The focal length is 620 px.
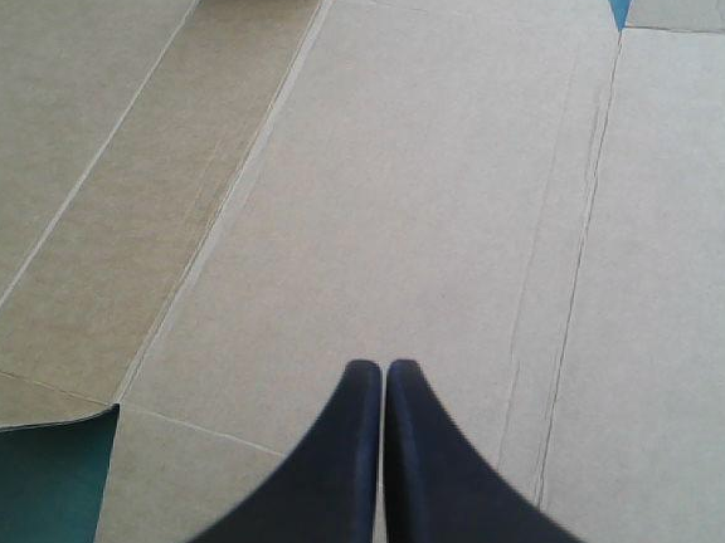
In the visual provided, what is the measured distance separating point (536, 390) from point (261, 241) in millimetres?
152

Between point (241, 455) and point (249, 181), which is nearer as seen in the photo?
point (241, 455)

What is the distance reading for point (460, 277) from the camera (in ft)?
0.955

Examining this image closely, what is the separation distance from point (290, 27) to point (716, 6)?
25.2 cm

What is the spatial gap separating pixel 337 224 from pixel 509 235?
86mm

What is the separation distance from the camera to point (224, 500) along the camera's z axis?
262mm

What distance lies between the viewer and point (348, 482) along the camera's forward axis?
0.079 metres

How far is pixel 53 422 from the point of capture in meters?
0.288

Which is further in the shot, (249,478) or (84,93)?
(84,93)

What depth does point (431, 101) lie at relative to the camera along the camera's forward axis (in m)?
0.346

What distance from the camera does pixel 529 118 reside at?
328 millimetres

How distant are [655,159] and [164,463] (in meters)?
0.268

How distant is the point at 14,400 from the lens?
300mm

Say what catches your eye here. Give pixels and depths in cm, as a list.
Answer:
- wide panel (414, 181): 32.1 cm

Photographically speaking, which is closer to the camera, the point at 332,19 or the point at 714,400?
the point at 714,400

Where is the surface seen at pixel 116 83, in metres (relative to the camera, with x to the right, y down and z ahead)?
(-0.156, -0.120, 0.396)

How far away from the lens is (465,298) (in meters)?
0.286

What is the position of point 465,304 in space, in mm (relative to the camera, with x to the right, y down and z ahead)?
(47, 15, 284)
